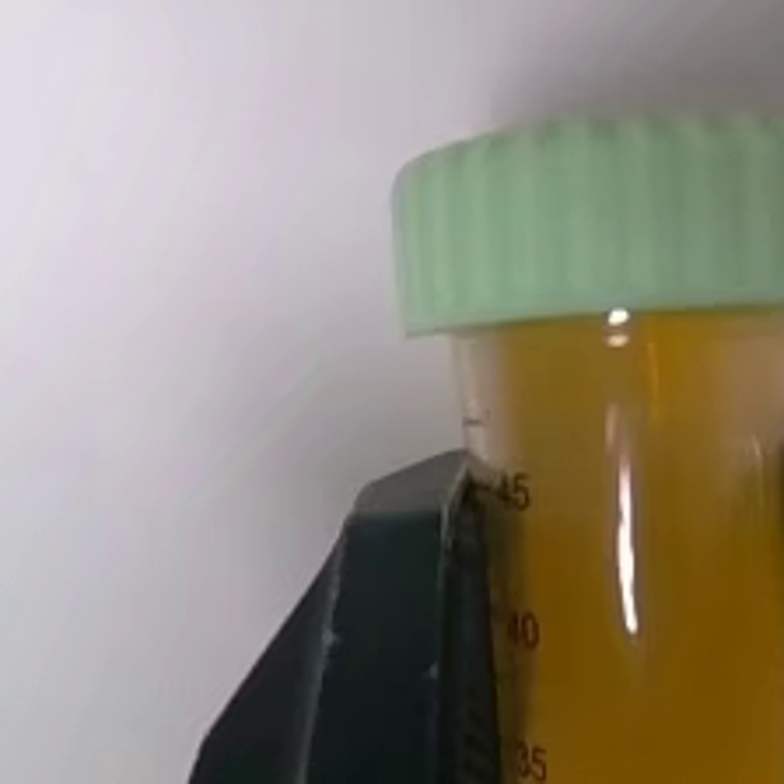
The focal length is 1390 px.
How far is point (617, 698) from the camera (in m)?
0.089
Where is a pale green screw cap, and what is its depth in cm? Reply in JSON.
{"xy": [642, 222], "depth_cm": 8.2}
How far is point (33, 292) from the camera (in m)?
0.119
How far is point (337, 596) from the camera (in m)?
0.080
